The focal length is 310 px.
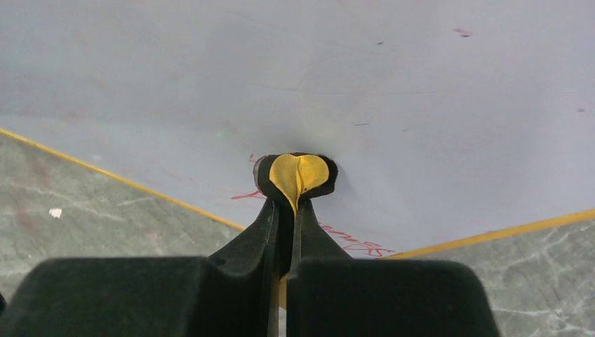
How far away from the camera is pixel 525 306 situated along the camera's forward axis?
0.328 m

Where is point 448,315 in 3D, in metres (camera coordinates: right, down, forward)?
(0.014, 0.014, 0.029)

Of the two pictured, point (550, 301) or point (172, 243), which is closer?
point (172, 243)

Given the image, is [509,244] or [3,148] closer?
[3,148]

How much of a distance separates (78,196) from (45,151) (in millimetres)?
46

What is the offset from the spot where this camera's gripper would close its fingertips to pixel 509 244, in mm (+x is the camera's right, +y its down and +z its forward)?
(223, 63, 169)

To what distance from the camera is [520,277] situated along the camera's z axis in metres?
0.324

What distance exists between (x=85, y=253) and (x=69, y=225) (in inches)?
1.11

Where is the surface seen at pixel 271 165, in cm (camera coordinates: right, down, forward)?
(-1.3, -0.1, 12.6)

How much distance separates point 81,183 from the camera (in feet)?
0.842

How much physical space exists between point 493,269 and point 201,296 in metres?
0.368

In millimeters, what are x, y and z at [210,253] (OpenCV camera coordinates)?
(-85, 79, 277)

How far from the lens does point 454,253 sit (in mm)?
311

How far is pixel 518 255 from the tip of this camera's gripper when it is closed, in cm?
30.1

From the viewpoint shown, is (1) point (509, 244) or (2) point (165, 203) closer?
(2) point (165, 203)

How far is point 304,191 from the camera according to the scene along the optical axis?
0.131 meters

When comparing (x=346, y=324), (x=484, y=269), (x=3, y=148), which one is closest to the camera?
(x=346, y=324)

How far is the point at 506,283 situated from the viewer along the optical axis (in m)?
0.322

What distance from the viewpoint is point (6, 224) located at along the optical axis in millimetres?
252

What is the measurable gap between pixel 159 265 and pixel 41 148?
29.6 cm

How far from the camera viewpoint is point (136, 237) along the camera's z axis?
26.7cm

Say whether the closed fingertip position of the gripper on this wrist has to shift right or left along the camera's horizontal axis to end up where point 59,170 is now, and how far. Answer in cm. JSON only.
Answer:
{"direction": "left", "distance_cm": 20.0}

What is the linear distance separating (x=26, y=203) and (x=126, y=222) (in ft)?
0.264

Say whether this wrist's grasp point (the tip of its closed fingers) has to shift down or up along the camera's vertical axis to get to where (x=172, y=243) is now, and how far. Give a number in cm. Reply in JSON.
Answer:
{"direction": "down", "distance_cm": 5.0}

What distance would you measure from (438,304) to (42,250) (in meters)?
0.333

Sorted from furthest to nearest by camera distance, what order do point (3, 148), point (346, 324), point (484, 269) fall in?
1. point (484, 269)
2. point (3, 148)
3. point (346, 324)

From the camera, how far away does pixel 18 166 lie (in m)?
0.249
